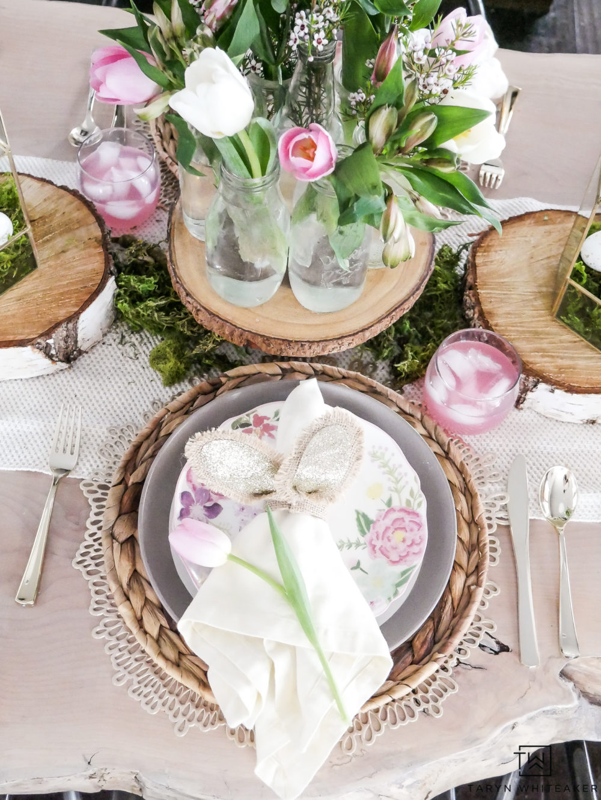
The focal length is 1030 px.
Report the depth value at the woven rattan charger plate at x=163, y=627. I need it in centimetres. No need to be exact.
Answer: 85 cm
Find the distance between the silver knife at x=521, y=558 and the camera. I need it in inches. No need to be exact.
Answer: 36 in
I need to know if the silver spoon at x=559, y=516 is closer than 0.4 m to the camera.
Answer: No
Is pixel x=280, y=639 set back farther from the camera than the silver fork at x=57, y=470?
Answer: No
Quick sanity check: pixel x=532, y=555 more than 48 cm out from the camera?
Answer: Yes
